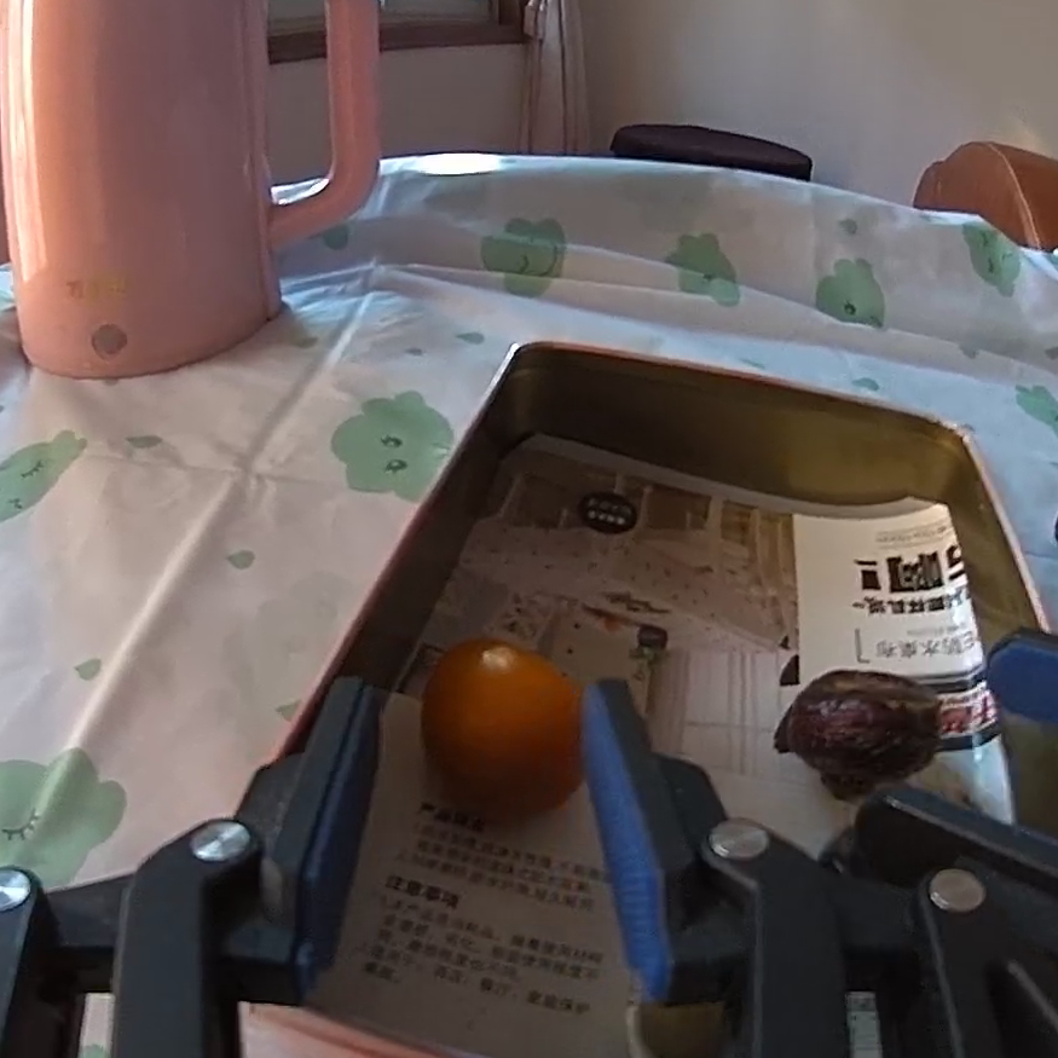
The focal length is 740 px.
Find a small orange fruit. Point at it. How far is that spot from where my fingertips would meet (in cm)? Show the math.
Where the fingertips would meet: pixel (475, 708), depth: about 13.1 cm
Small orange fruit: pixel (501, 711), depth: about 13.6 cm
Forward = object depth - fingertip depth = 13.6 - 13.1 = 0.5 cm
Right of the fingertips: about 0.5 cm
Down from the fingertips: about 0.2 cm
Straight-line distance = sqrt(forward^2 + right^2 + down^2) = sqrt(0.5^2 + 0.5^2 + 0.2^2) = 0.7 cm
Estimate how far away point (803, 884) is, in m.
0.067
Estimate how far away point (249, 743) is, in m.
0.161
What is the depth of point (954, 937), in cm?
5.5
